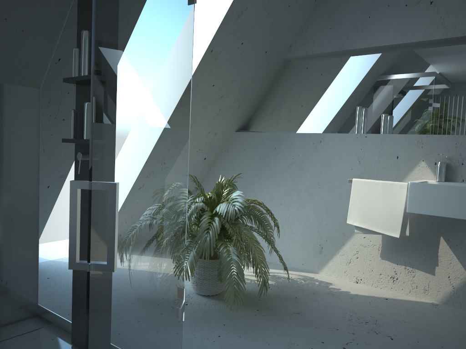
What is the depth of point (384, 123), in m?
3.17
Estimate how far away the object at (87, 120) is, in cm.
191.5
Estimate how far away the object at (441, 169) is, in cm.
287.0
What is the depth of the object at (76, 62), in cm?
195.8
